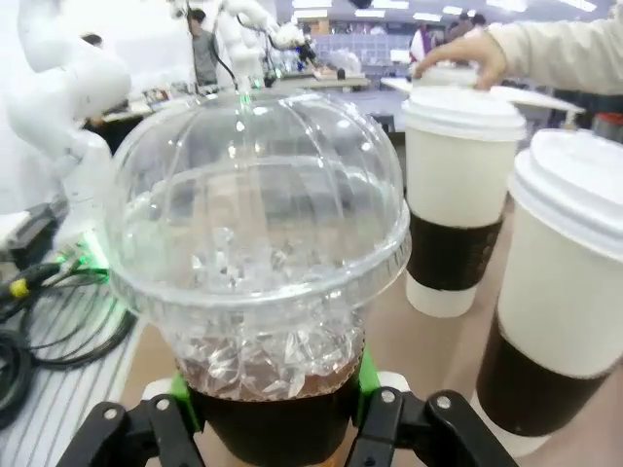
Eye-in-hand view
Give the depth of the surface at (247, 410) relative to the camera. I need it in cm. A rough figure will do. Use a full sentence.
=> Measured from the camera, the surface at (247, 410) is 9 centimeters away.
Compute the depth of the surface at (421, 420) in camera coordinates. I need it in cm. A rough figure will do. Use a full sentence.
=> The depth of the surface at (421, 420) is 9 centimeters.
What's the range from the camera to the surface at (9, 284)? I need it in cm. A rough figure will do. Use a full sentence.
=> The surface at (9, 284) lies at roughly 48 centimeters from the camera.
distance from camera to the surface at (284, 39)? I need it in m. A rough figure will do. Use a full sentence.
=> From the viewpoint of this photo, the surface at (284, 39) is 2.01 meters away.
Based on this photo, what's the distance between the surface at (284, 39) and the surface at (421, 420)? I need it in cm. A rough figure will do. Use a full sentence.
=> Going straight from the surface at (284, 39) to the surface at (421, 420) covers 237 centimeters.
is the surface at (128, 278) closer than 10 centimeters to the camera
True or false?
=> true
